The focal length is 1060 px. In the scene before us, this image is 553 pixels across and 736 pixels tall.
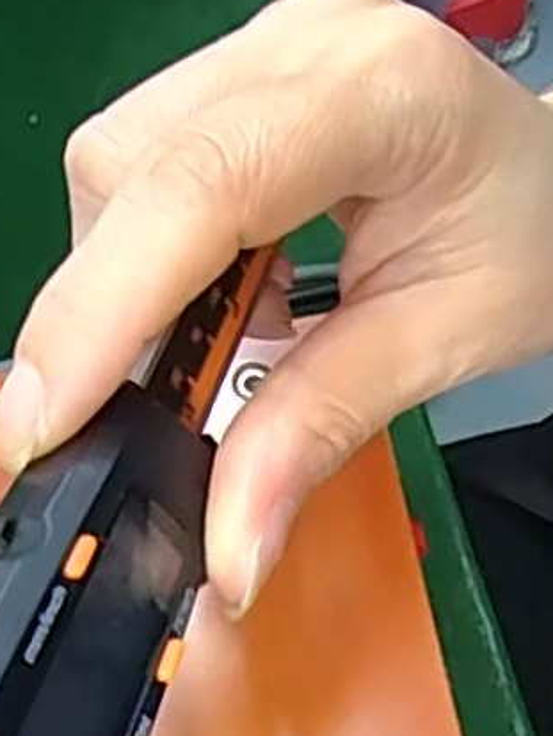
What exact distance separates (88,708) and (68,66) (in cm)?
38.4

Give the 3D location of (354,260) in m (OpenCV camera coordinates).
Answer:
(0.013, -0.018, 0.172)

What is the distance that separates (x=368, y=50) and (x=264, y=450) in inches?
2.27

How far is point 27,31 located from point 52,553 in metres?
0.409

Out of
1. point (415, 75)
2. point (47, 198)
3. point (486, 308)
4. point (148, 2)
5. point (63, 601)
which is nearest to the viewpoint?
point (63, 601)

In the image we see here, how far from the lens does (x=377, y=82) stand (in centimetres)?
14.4

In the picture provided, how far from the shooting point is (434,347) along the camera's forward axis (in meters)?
0.167

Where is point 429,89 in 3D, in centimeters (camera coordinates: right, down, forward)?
(2.2, -3.9, 14.7)

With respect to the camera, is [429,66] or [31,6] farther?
[31,6]

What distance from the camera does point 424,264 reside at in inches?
6.55

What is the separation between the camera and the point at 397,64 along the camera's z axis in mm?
146

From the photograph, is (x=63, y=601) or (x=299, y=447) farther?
(x=299, y=447)

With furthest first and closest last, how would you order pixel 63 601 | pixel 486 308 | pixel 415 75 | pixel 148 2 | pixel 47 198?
pixel 148 2, pixel 47 198, pixel 486 308, pixel 415 75, pixel 63 601

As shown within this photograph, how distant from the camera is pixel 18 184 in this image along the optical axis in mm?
434

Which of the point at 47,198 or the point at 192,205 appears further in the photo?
the point at 47,198

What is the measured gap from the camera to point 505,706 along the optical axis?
1.050 ft

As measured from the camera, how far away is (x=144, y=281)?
13.3cm

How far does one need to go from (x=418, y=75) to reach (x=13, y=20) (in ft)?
1.268

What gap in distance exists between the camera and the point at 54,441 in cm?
13.7

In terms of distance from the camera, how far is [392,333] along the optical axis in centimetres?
16.5

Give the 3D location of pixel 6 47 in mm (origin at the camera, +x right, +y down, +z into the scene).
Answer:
(-121, -144, 475)
